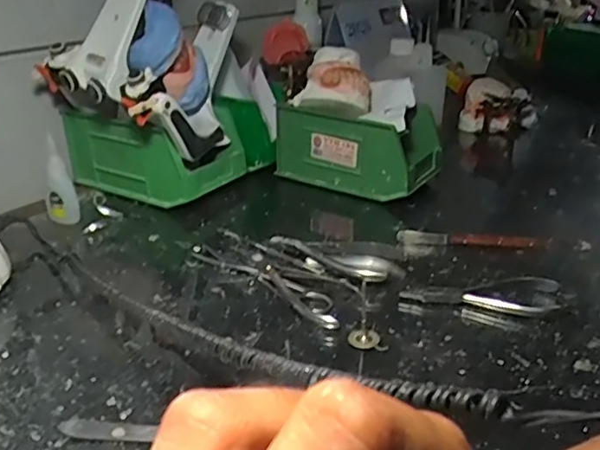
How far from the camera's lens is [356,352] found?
420 mm

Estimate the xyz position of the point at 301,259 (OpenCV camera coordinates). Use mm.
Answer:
(2, 30, 529)

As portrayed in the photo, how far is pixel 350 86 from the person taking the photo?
66.0cm

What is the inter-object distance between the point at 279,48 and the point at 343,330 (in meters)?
0.509

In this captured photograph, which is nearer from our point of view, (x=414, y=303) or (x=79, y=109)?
(x=414, y=303)

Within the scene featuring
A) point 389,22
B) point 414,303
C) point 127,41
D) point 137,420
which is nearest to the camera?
point 137,420

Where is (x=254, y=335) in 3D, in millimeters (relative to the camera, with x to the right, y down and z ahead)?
(-33, 79, 437)

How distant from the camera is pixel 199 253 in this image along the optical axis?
21.25 inches

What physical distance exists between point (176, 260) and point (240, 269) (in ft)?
0.199

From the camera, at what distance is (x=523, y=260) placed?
53.1 cm

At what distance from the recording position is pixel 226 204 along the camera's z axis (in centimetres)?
64.7

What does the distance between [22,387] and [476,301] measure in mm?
324

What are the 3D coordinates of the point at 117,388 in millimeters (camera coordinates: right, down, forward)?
(-115, 103, 388)

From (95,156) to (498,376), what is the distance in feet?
1.574

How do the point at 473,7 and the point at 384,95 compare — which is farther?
the point at 473,7

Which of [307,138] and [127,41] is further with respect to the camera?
[307,138]

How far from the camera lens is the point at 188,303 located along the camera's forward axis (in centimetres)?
47.4

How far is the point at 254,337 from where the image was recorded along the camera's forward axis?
0.435 meters

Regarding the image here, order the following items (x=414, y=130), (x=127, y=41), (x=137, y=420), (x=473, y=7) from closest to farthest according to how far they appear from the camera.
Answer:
(x=137, y=420)
(x=127, y=41)
(x=414, y=130)
(x=473, y=7)

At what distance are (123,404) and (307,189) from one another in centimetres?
37.9

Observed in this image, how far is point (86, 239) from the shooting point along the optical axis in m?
0.585

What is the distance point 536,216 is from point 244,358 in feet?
1.353

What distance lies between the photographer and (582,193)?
2.219ft
